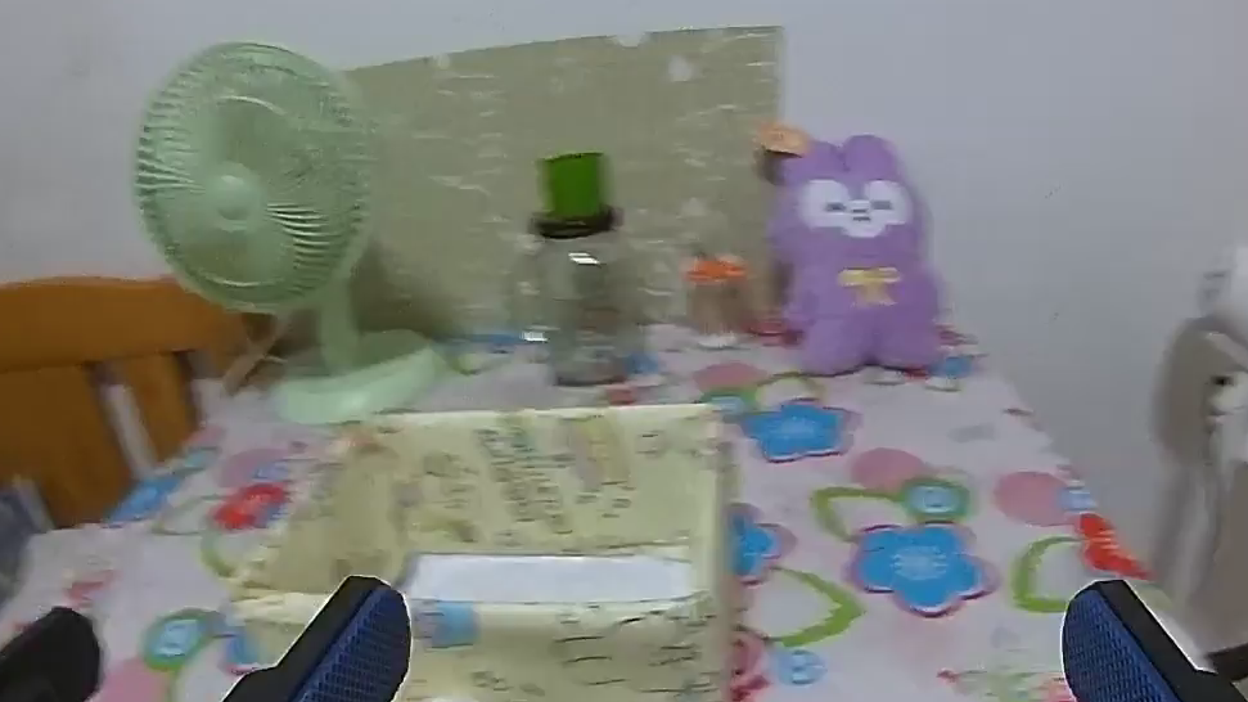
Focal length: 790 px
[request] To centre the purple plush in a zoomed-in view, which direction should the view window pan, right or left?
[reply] Right.
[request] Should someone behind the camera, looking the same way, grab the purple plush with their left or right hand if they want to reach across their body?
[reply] Left.
